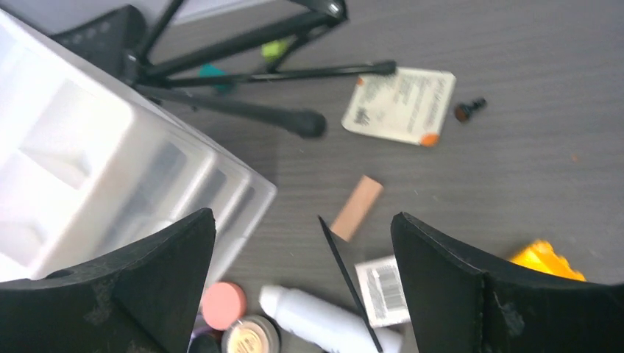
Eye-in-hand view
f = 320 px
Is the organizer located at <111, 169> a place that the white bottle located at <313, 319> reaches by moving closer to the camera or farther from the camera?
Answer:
Closer
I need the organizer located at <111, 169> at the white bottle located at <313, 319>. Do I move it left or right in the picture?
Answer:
Right
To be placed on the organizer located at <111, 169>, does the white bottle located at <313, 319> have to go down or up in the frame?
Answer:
Up
